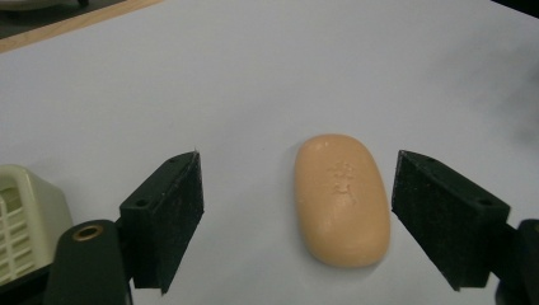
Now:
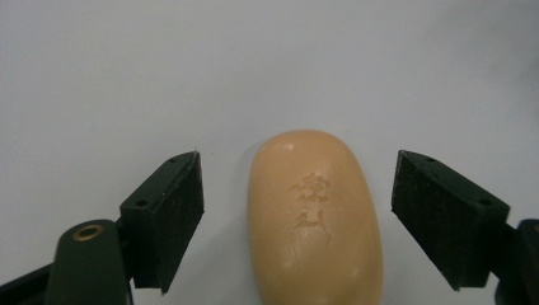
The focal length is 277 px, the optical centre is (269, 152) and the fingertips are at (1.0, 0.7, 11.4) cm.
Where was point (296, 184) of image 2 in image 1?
[331, 167]
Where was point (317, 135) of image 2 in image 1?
[344, 137]
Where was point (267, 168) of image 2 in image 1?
[309, 157]
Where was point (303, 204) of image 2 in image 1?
[336, 180]
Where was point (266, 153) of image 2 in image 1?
[308, 147]
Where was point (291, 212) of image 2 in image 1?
[328, 185]
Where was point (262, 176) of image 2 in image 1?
[305, 162]
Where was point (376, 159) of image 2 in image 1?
[383, 161]
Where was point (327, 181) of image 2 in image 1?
[352, 166]
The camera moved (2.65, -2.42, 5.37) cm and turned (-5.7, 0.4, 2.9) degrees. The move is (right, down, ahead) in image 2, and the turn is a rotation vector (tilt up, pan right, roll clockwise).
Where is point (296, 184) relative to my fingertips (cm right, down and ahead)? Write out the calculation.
In image 1: (331, 167)
Lens distortion: small
With the camera's turn undone = (331, 167) rotated by (5.7, -0.4, -2.9) degrees = (329, 136)
Disparity in y = 136 − 184 = -48 px
Pixels from centre = 136 − 152 = -16 px
Depth = (focal length × move down − pixels from centre × move ahead) ÷ disparity = (277 × (-2.42) − (-16) × 5.37) ÷ (-48) = (-670.34 − (-85.92)) ÷ (-48) = -584.42 ÷ (-48) = 12.2 cm
Right of the camera = (x − centre x) × depth ÷ focal length = (296 − 269) × 12.2 ÷ 277 = 1.2 cm
Down from the camera = (y − centre y) × depth ÷ focal length = (184 − 152) × 12.2 ÷ 277 = 1.4 cm
From the fingertips = (right, down, depth) − fingertips = (1.2, 1.4, 12.2) − (1.0, 0.7, 11.4) = (0.2, 0.7, 0.8) cm
Between the fingers? maybe
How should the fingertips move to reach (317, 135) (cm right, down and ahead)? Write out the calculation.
In image 1: (344, 137)
Lens distortion: small
With the camera's turn undone = (344, 137) rotated by (5.7, -0.4, -2.9) degrees = (341, 105)
Disparity in y = 105 − 135 = -30 px
Pixels from centre = 105 − 152 = -47 px
Depth = (focal length × move down − pixels from centre × move ahead) ÷ disparity = (277 × (-2.42) − (-47) × 5.37) ÷ (-30) = (-670.34 − (-252.39)) ÷ (-30) = -417.95 ÷ (-30) = 13.9 cm
Right of the camera = (x − centre x) × depth ÷ focal length = (317 − 269) × 13.9 ÷ 277 = 2.4 cm
Down from the camera = (y − centre y) × depth ÷ focal length = (135 − 152) × 13.9 ÷ 277 = -0.9 cm
From the fingertips = (right, down, depth) − fingertips = (2.4, -0.9, 13.9) − (1.0, 0.7, 11.4) = (1.4, -1.6, 2.5) cm
Between the fingers? no
